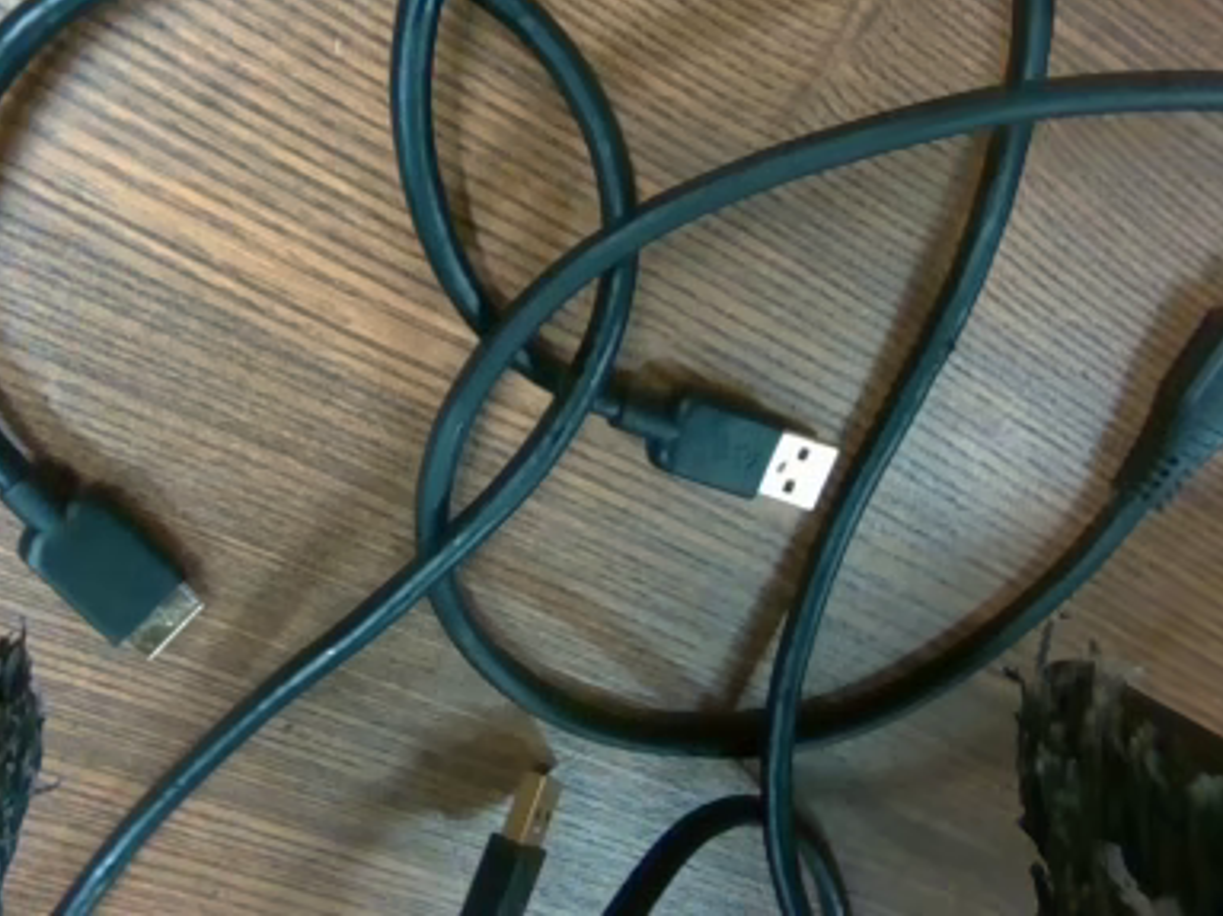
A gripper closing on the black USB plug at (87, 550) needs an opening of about 0.6 inches.
